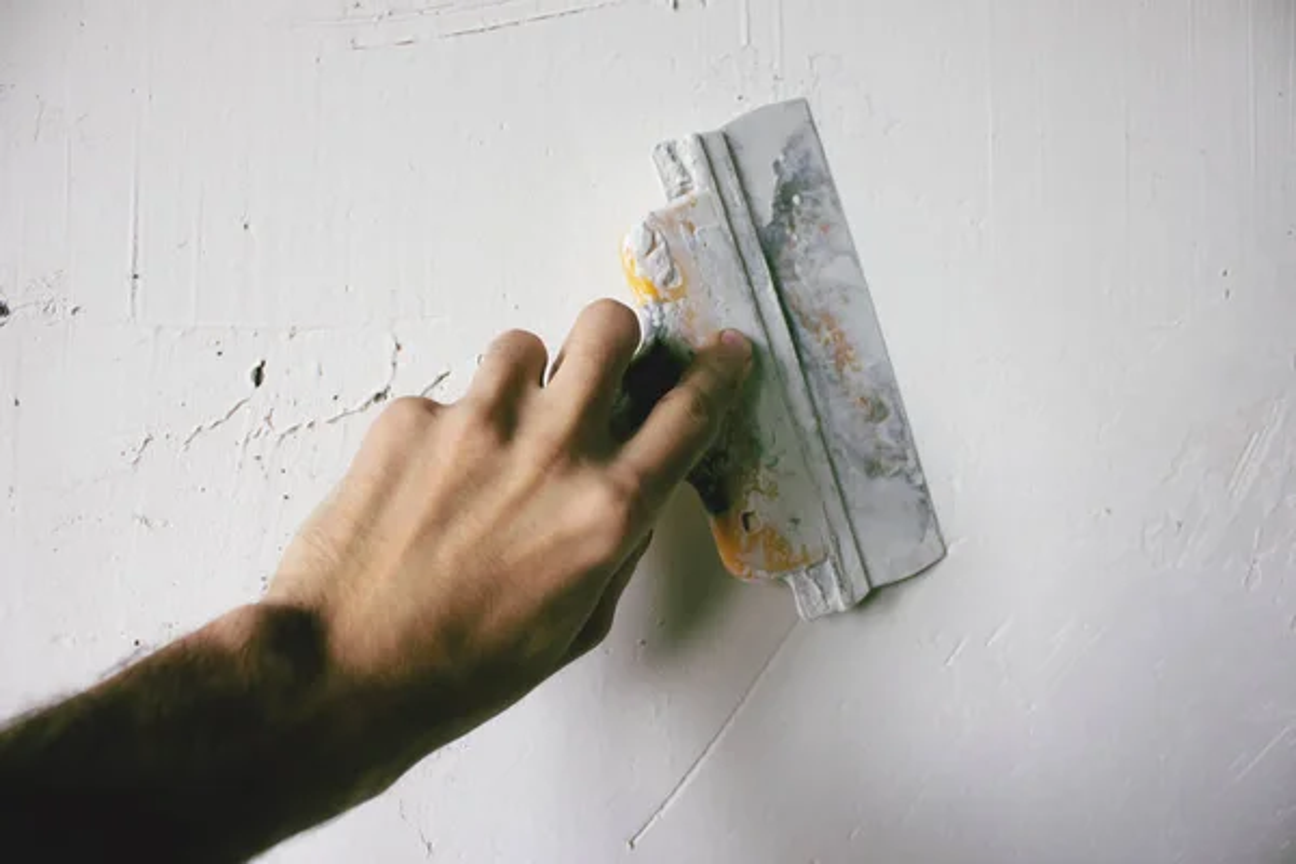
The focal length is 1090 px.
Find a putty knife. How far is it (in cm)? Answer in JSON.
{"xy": [808, 368], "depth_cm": 35.8}
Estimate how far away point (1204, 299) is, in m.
0.371
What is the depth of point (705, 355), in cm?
33.6
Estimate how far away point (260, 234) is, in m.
0.372
